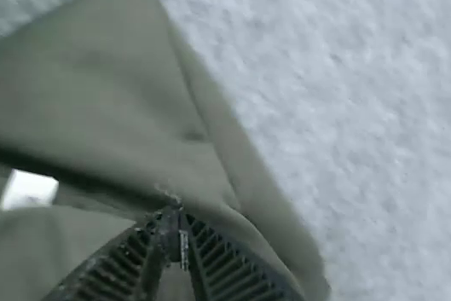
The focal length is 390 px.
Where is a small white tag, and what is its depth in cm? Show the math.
Location: (28, 190)
Opposite edges: (26, 206), (33, 173)
Span in pixels = √((33 - 26)² + (206 - 173)²) = 34 px
Real span ≈ 1.4 cm
Depth = focal length · real span / span in pixels = 390 · 1.4 / 34 = 16.1 cm
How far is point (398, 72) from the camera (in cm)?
20.3
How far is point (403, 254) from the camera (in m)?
0.219
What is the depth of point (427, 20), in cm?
20.2
